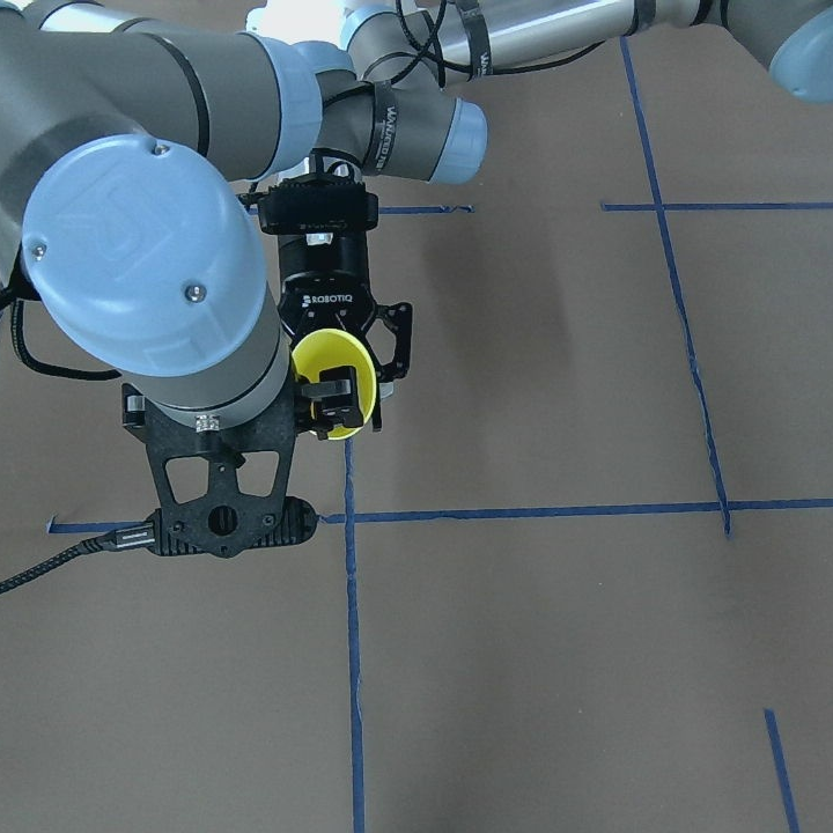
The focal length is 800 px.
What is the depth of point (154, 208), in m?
0.267
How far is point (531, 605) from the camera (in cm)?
80.7
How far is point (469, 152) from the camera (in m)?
0.722
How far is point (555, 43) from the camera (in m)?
0.798
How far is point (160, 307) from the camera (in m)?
0.262
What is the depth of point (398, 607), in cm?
80.0
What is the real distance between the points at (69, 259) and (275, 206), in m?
0.335
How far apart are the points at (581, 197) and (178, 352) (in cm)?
84.0
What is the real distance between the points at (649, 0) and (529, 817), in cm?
78.9
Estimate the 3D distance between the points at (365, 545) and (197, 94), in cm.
53.3
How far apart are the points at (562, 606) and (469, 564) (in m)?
0.103
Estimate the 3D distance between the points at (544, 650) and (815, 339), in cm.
50.6
